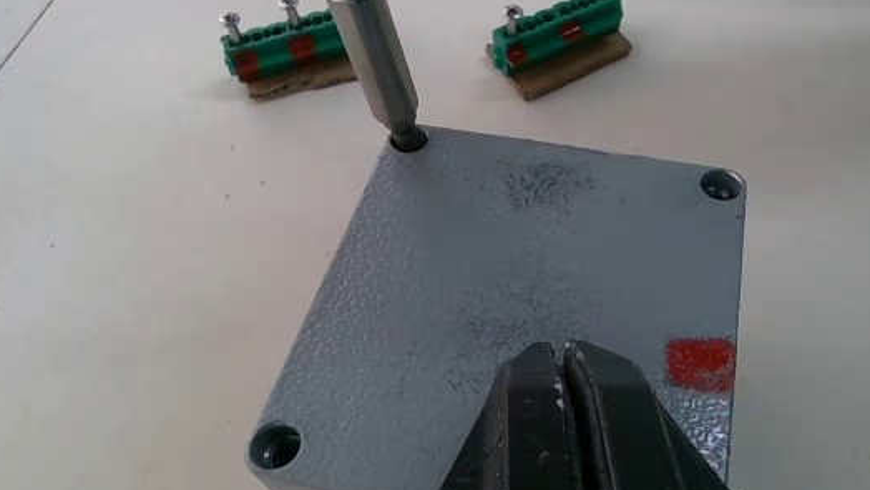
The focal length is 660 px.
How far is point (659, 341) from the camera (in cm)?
10.6
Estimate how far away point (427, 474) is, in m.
0.095
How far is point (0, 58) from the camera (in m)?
0.233
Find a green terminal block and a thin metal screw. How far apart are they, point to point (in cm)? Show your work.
Green terminal block: pixel (583, 19), depth ≈ 20.9 cm
Thin metal screw: pixel (288, 5), depth ≈ 20.6 cm
Gap across the image ≈ 9.4 cm
Depth gap = 20.9 - 20.6 = 0.3 cm
Straight-line distance = √(gap across the image² + depth gap²) = √(9.4² + 0.3²) = 9.4 cm
